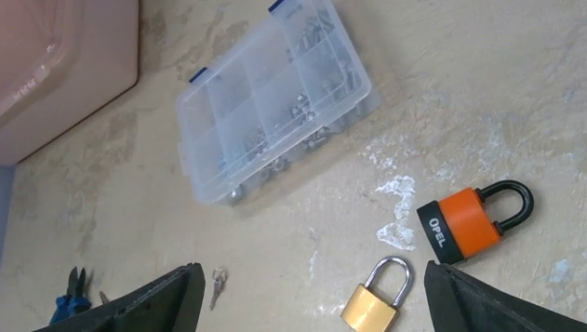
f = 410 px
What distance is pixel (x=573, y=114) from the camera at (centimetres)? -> 25.6 centimetres
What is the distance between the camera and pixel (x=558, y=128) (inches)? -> 10.2 inches
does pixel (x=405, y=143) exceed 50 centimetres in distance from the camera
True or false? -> False
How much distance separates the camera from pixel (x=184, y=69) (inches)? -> 21.2 inches
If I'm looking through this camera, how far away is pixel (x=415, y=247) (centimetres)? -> 29.9 centimetres
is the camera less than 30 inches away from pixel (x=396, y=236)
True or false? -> True
